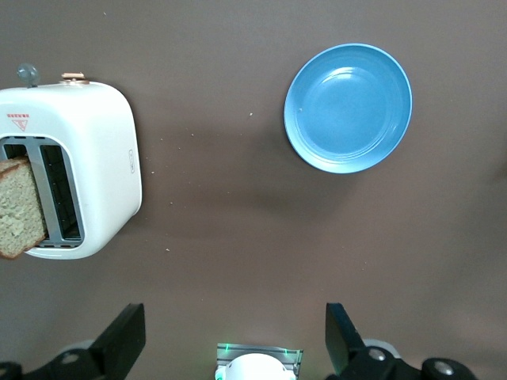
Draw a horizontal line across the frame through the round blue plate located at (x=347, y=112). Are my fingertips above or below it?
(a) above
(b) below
(b) below
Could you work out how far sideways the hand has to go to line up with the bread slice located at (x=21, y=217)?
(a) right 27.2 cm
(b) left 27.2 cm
(b) left 27.2 cm
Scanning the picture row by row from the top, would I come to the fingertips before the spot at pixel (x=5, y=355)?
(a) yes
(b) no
(a) yes
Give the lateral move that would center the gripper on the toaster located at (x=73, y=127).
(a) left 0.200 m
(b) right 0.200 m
(a) left 0.200 m
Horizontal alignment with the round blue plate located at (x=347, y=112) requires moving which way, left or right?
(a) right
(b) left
(a) right
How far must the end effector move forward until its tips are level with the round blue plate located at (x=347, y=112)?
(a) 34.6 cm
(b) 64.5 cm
(a) 34.6 cm
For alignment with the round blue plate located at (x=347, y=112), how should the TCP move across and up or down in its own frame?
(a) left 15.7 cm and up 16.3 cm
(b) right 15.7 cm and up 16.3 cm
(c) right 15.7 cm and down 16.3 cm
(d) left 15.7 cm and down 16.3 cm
(b) right 15.7 cm and up 16.3 cm
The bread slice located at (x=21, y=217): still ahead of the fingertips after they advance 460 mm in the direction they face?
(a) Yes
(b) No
(b) No
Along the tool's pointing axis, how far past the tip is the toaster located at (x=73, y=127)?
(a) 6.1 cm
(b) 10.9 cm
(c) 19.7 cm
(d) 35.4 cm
(c) 19.7 cm
